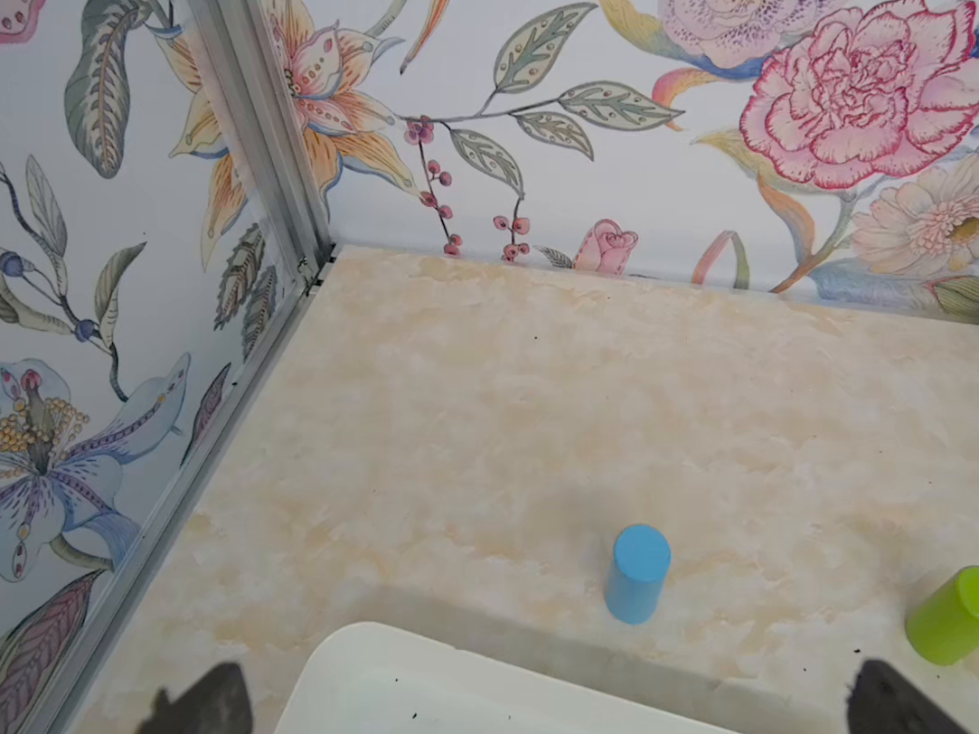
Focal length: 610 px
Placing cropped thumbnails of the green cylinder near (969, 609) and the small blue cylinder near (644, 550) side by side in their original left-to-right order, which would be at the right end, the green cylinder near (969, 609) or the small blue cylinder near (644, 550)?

the green cylinder

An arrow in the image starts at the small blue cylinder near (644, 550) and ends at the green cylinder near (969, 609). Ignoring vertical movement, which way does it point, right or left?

right

